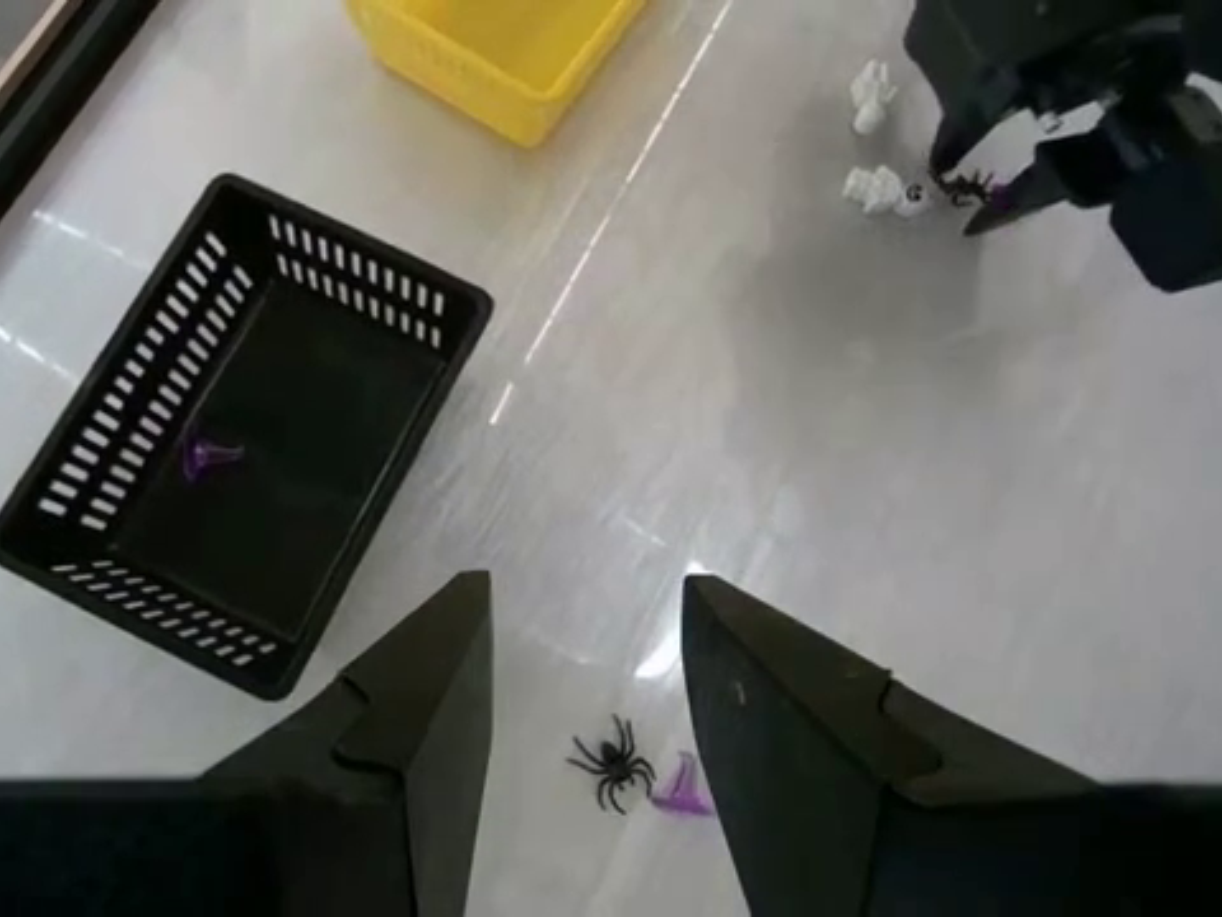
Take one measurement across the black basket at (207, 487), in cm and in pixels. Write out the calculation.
Actual size ≈ 15.4 cm
Opposite edges: (130, 630), (343, 227)
Apparent size = √((343 - 130)² + (630 - 227)²) = 456 px
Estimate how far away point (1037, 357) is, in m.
0.35
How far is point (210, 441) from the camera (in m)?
0.32
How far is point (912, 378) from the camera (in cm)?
34.8
